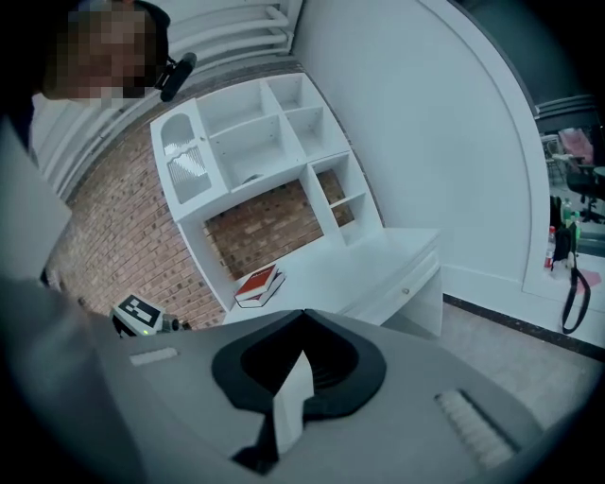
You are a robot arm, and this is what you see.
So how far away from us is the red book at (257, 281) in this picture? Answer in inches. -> 25.5
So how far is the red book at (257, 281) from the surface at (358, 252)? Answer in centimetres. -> 50.0
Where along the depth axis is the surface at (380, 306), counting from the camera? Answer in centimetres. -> 41.0
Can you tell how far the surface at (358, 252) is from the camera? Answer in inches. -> 25.6
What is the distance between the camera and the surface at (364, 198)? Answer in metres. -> 0.797
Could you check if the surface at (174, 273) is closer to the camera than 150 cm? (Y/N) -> Y
